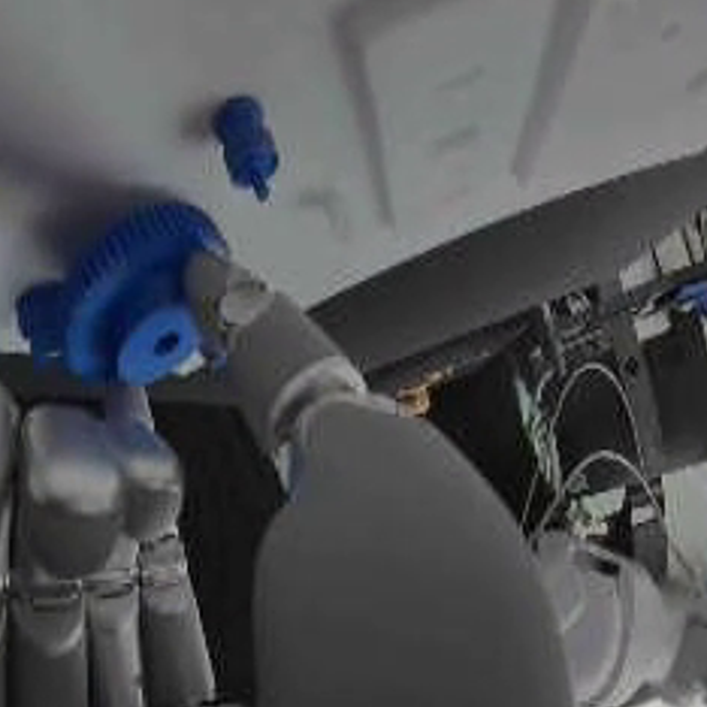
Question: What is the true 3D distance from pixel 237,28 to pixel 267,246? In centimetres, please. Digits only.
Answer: 9.6

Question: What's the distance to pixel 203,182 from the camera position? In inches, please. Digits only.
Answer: 4.7

